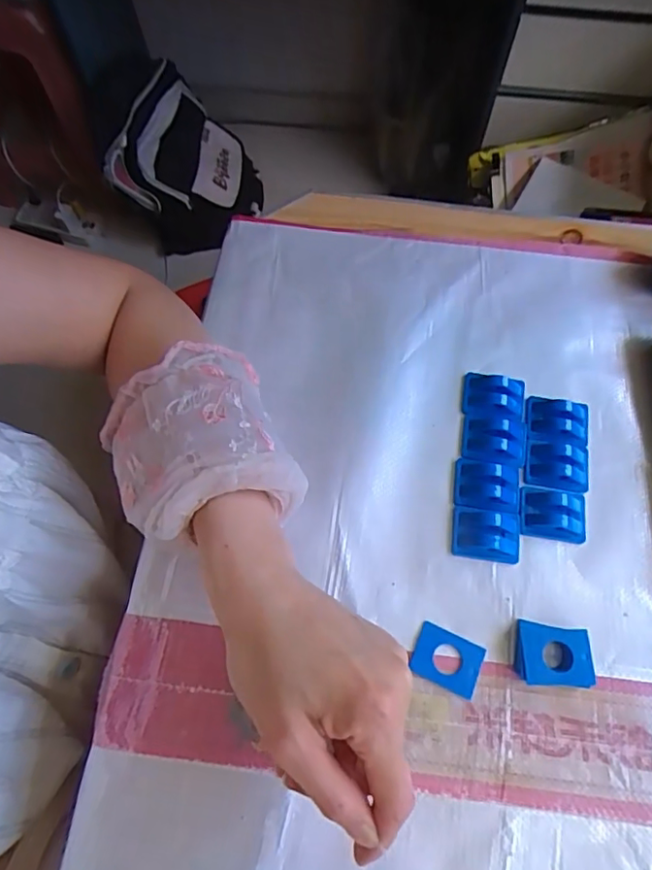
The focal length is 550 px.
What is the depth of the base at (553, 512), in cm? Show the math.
Edge pixels: (520, 516), (585, 516)
True span: about 4.3 cm
Span in pixels = 585 - 520 = 65 px
Distance = focal length * true span / span in pixels = 550 * 4.3 / 65 = 36.4 cm
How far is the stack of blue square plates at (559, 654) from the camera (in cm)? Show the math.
Edge pixels: (513, 654), (592, 655)
True span: about 4.8 cm
Span in pixels = sqrt((592 - 513)^2 + (655 - 654)^2) = 79 px
Distance = focal length * true span / span in pixels = 550 * 4.8 / 79 = 33.4 cm
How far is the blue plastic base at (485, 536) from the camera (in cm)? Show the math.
Edge pixels: (451, 535), (519, 535)
True span: about 4.5 cm
Span in pixels = 519 - 451 = 68 px
Distance = focal length * true span / span in pixels = 550 * 4.5 / 68 = 36.4 cm
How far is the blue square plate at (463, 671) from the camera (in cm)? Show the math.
Edge pixels: (414, 644), (479, 676)
True span: about 4.5 cm
Span in pixels = sqrt((479 - 414)^2 + (676 - 644)^2) = 72 px
Distance = focal length * true span / span in pixels = 550 * 4.5 / 72 = 34.4 cm
